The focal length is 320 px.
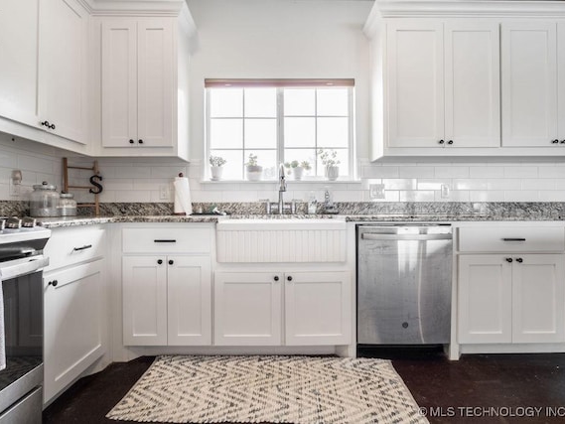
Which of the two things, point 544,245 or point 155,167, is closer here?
point 544,245

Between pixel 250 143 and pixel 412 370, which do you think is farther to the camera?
pixel 250 143

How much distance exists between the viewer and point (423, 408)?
1585mm

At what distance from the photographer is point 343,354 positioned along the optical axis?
2.11 meters

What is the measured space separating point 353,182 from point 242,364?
1.61 metres

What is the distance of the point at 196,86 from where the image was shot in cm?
267

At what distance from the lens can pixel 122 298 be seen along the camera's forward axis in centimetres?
202

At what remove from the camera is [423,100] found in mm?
2328

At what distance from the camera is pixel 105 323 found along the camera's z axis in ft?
6.57

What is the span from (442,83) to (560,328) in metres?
1.82

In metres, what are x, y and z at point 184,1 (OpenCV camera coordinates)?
(-0.69, -1.48, 2.23)

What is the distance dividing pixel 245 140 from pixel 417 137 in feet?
4.55

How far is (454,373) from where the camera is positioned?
1922 millimetres

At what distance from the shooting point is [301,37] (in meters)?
2.69

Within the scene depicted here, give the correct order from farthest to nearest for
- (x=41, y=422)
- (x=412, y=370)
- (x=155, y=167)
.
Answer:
(x=155, y=167) → (x=412, y=370) → (x=41, y=422)

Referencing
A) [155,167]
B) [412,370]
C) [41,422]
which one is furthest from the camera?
[155,167]

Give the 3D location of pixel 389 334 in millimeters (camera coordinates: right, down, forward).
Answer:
(687, 783, 2045)

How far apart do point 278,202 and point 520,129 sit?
6.13 feet

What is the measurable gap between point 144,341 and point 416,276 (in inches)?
70.2

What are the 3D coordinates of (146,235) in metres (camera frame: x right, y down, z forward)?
(-0.87, 0.15, 2.03)

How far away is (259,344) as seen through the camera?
2.02 m

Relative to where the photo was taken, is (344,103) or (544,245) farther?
(344,103)

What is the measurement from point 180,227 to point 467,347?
6.77 ft
